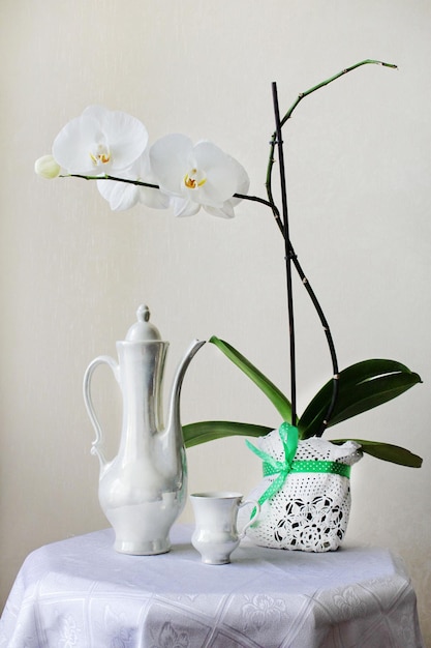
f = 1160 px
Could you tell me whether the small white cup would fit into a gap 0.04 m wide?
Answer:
No.
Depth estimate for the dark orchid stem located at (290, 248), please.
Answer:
1.36 m.
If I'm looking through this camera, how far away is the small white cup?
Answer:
1.20 m.
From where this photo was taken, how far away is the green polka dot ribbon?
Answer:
1.30 m.
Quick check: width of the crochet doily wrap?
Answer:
0.12 m.
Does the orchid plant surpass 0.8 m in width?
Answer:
No.
